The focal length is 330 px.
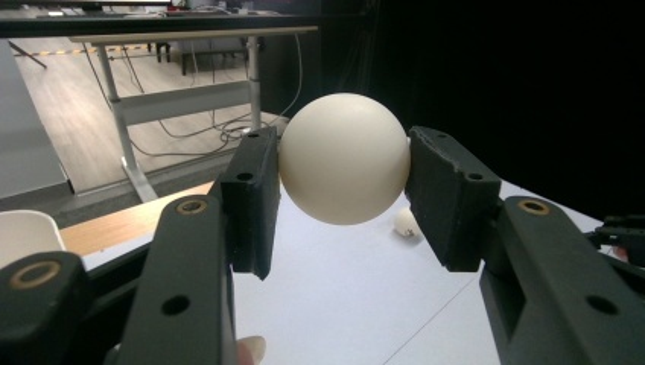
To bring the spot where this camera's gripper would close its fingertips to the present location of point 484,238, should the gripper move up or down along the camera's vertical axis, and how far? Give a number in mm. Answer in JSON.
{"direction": "down", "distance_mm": 19}

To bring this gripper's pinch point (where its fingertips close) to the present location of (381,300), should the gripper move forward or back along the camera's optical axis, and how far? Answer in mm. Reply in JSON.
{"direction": "forward", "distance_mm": 248}

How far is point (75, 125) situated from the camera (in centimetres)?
234.3

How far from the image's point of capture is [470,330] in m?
0.331

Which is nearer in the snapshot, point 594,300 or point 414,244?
point 594,300

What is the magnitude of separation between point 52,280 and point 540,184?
54.57 inches

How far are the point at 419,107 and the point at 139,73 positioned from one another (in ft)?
10.253

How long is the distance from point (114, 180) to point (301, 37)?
1.312 meters

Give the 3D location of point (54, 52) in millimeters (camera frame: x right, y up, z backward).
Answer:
(-3136, 1521, -3829)

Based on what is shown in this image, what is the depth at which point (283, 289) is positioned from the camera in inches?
14.14

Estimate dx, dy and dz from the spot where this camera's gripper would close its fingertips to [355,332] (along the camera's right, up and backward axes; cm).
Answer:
(2.8, -15.1, -21.2)

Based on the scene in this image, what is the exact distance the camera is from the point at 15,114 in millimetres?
1375

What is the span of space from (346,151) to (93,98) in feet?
11.432

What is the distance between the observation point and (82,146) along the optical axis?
6.833 ft

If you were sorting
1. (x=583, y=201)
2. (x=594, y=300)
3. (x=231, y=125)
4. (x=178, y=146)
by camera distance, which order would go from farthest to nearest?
(x=231, y=125) → (x=178, y=146) → (x=583, y=201) → (x=594, y=300)

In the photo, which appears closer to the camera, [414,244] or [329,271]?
[329,271]

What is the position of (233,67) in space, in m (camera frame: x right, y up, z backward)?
(-1.016, 1.317, -3.777)

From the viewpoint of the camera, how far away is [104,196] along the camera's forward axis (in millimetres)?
1634

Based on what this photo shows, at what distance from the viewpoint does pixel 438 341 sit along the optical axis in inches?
12.53

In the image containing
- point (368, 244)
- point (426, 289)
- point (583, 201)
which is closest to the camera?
point (426, 289)

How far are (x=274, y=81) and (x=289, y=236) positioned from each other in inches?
76.28

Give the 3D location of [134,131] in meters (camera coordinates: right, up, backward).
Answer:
(-1.305, 0.354, -2.285)

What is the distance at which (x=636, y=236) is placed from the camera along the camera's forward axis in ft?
1.141

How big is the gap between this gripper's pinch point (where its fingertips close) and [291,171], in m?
0.015

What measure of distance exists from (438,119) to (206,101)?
1300mm

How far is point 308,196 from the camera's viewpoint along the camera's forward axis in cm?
10.7
